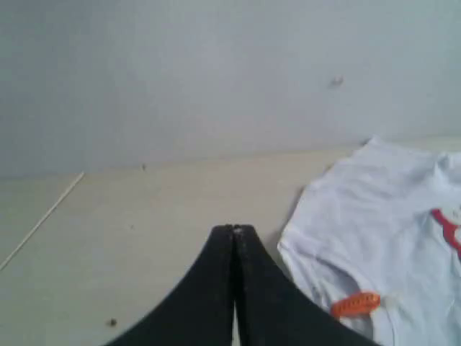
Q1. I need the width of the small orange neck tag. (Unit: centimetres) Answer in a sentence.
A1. To fit around the small orange neck tag, the fingers should spread 2.1 centimetres.

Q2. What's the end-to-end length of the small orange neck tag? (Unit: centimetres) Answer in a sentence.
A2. Measured along its longest side, the small orange neck tag is about 4.8 centimetres.

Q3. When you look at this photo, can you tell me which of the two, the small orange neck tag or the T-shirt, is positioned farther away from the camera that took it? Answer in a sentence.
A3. Of the small orange neck tag and the T-shirt, the camera is farther from the T-shirt.

